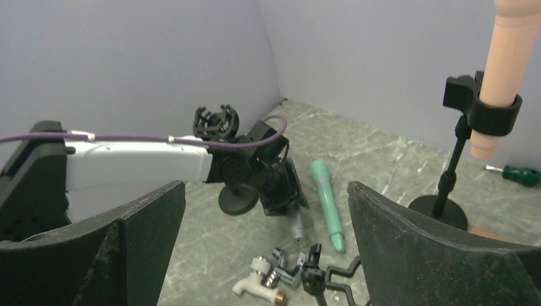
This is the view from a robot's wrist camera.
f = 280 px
Operator: Tapping the stand @ (450, 172) on its left edge sends it which way, away from the centre or toward the centre of the image?
Robot: Away from the centre
Operator: Would cropping away the left half of this picture keep the microphone @ (504, 58) in view?
Robot: Yes
Operator: If you crop this photo a little at a time from the bottom edge, which of the microphone @ (504, 58) or the black clip @ (494, 115) gets cut off first?
Robot: The black clip
Operator: After exchanging the two side halves of this picture, would the right half contain the part of the stand @ (450, 172)?
Robot: No
